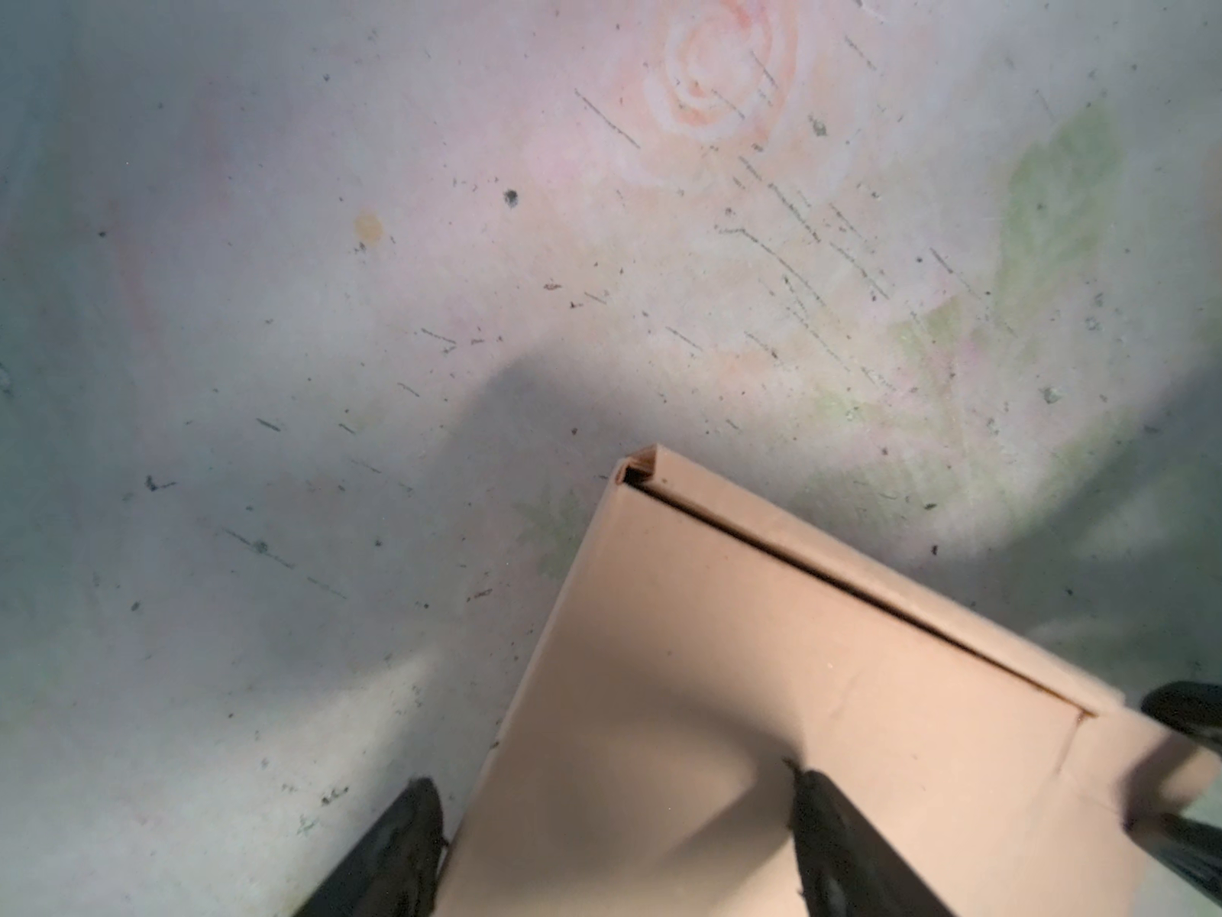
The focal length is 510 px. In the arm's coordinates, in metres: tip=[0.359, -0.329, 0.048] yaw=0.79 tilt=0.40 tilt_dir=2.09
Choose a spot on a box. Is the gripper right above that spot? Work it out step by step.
Box: at (733, 647)
Going straight down, the gripper lands at: (618, 782)
Offset right in the image: about 0.019 m
Offset up in the image: about 0.027 m
Image right, in the arm's axes = (cos(yaw), sin(yaw)) = (cos(0.79), sin(0.79)) = (0.704, 0.710)
Image up, in the arm's axes = (-sin(yaw), cos(yaw)) = (-0.710, 0.704)
Move = offset right * image right + offset up * image up = 0.019 * (0.704, 0.710) + 0.027 * (-0.710, 0.704) = (-0.006, 0.032) m
Target = tip + move = (0.359, -0.329) + (-0.006, 0.032) = (0.353, -0.297) m
Length of the move = sqrt((-0.006)^2 + 0.032^2) = 0.033 m
Lined up (within 0.02 m)? 0.033 >= 0.02, so no
